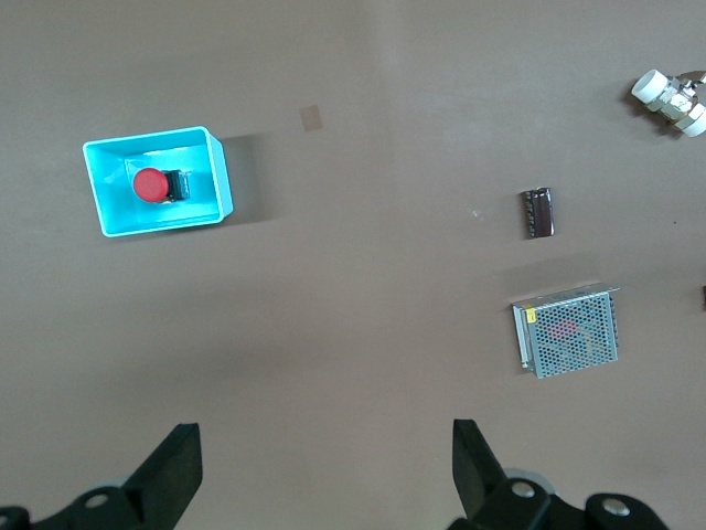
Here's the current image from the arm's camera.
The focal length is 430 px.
which nearer the red button seen at (150, 183) or the surface at (266, 193): The red button seen at (150, 183).
the surface at (370, 484) camera distance: 0.634 metres.
the surface at (268, 59)–the red button seen at (150, 183) distance: 0.212 metres.
camera depth of the surface at (201, 66): 0.530 metres.
estimated depth of the surface at (337, 75): 0.533 metres.
the surface at (183, 235) camera range: 0.567 metres.
range to the surface at (682, 64): 0.532 metres.
Euclidean distance the surface at (682, 64) to the surface at (266, 193): 0.550 metres.
